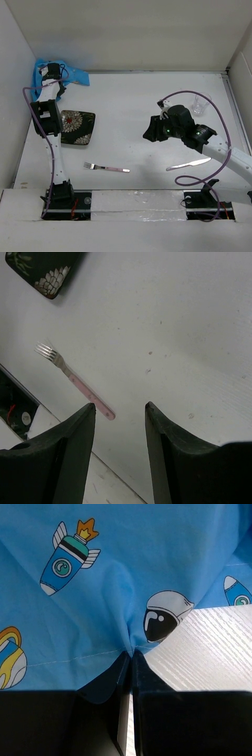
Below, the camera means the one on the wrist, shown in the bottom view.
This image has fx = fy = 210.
Between the blue placemat seen at (127, 561) and the surface at (251, 635), what's the distance, in cm? Digits only.
=> 10.2
Between the surface at (36, 558) and the surface at (172, 567), what's the distance, in cm? Digits only.
=> 8.5
Between the surface at (27, 659) and the surface at (37, 572), what's the distance, in cm? Digits only.
=> 6.2
Between the surface at (194, 646) and the surface at (205, 563), what's the distance, in cm? Digits only.
=> 5.8
What distance is the surface at (27, 659) from the camera at, in cm? Digits only.
=> 15.2
Check whether the distance from the camera to the surface at (37, 572) exceeds 30 centimeters. Yes or no?
=> no
Given 7 centimeters, is the blue placemat seen at (127, 561) nearer the camera than that? Yes or no?
=> no
